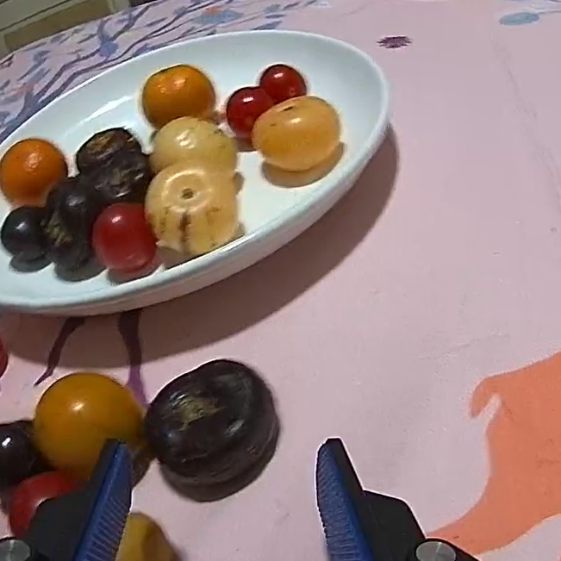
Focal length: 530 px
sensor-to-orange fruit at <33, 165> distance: 11 inches.
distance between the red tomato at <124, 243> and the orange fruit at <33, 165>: 4 inches.
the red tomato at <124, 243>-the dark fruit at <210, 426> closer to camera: The dark fruit.
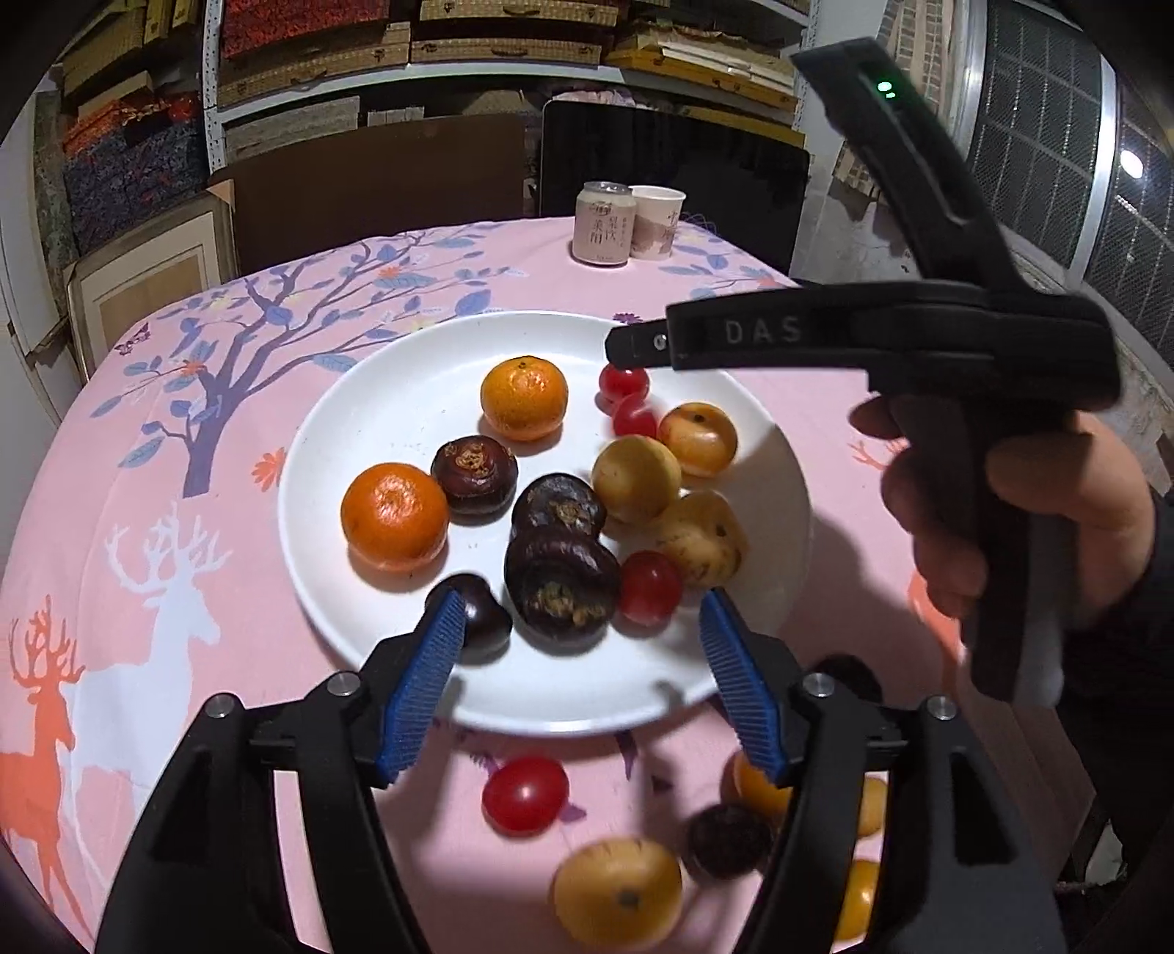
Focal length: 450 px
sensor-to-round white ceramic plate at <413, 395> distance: 10 inches.
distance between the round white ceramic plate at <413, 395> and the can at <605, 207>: 12 inches.
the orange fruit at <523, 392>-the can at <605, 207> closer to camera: The orange fruit.
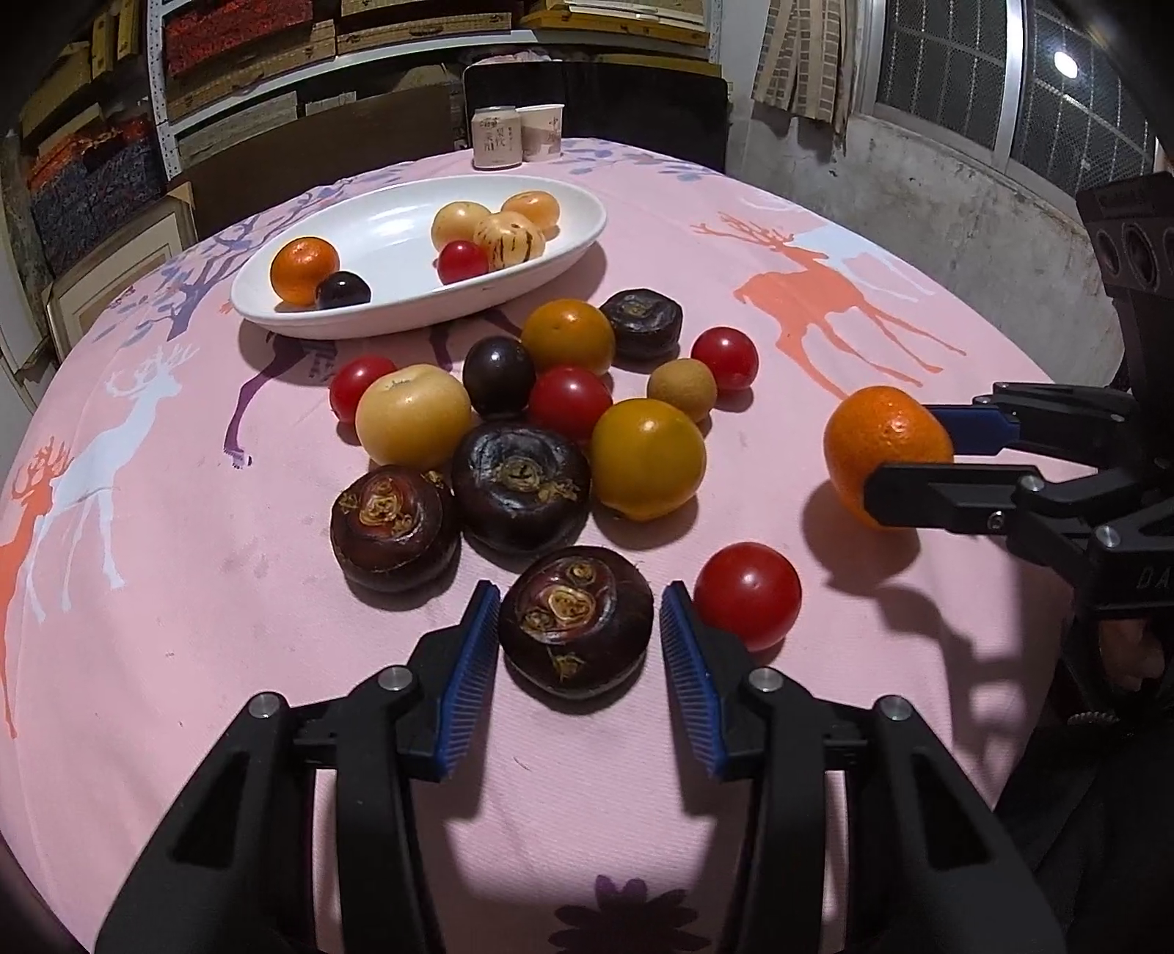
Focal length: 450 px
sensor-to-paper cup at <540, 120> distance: 18 inches.
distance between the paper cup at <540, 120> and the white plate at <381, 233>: 13 inches.
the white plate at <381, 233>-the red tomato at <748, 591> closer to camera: The red tomato.
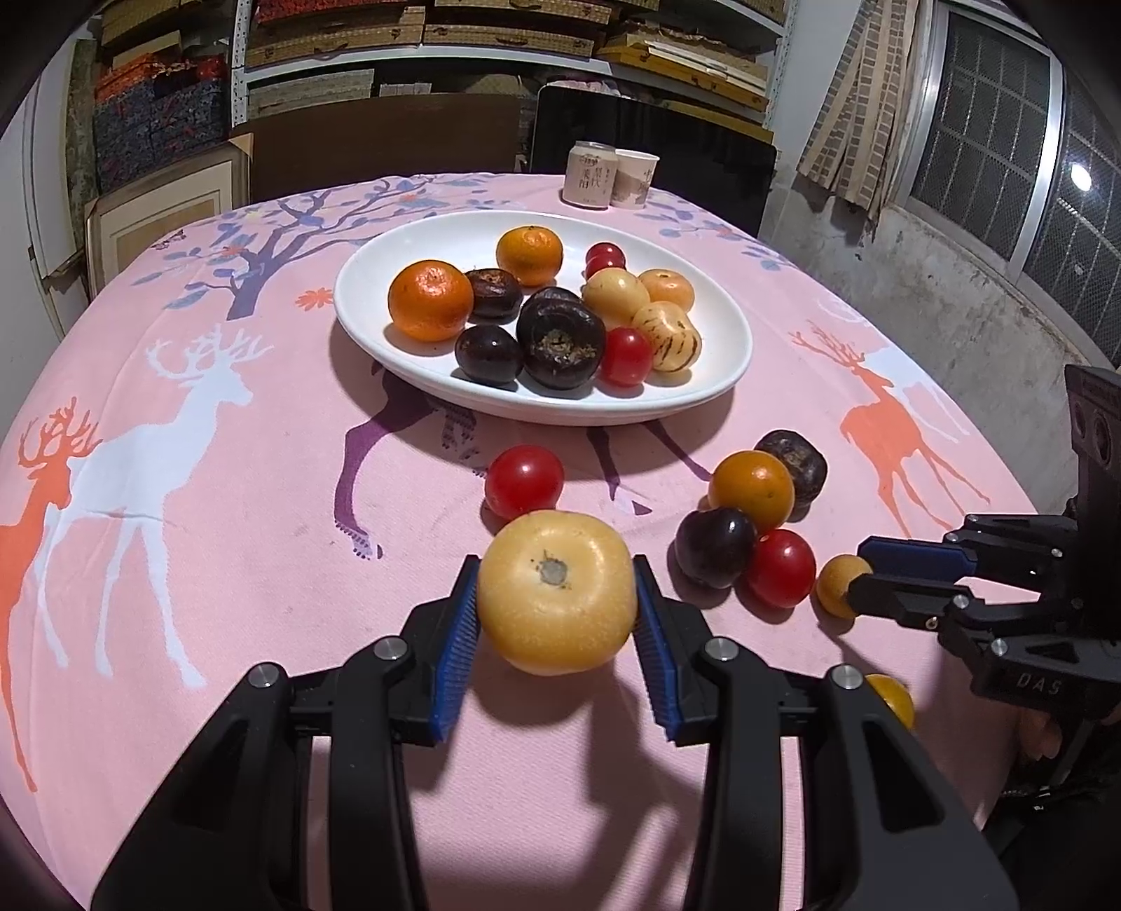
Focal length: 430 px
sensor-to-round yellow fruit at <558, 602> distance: 4 inches.
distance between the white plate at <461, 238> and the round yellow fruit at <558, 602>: 12 inches.
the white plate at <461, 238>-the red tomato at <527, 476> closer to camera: The red tomato.
